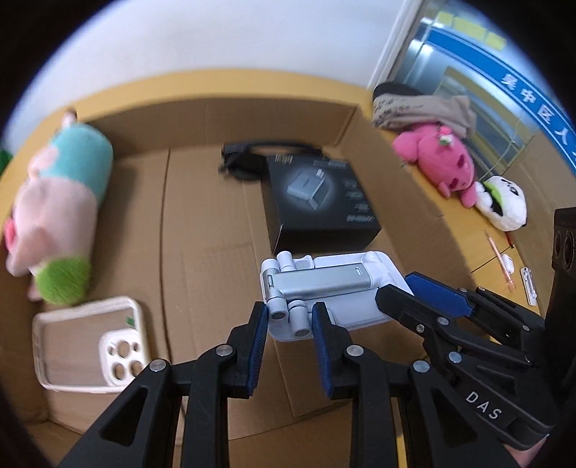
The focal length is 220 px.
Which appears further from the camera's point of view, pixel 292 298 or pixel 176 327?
pixel 176 327

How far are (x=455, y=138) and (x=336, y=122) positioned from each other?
0.262m

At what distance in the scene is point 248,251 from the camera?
207mm

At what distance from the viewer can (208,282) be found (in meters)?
0.184

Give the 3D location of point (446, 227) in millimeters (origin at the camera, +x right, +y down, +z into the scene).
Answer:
(156, -23, 179)

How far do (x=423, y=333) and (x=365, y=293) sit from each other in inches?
1.95

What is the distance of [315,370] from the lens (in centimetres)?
16.5

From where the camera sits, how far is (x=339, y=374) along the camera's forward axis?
68 mm

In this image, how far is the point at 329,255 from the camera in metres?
0.224

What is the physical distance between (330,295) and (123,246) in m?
0.198

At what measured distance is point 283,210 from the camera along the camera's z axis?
181 mm

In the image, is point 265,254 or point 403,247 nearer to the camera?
point 265,254

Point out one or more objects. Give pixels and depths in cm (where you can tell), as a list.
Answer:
- pen [498, 259]
- pink plush toy [439, 158]: 32.8 cm
- folded beige cloth [421, 107]: 37.3 cm
- black product box [320, 201]: 19.5 cm
- open cardboard box [202, 223]: 21.1 cm
- clear phone case [90, 345]

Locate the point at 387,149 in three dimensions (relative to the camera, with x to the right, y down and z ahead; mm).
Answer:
(123, -126, 236)

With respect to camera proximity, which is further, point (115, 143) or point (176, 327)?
point (115, 143)

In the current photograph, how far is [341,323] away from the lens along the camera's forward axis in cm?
12.7

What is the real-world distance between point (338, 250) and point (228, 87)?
50.2 centimetres

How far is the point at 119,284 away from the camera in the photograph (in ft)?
0.517
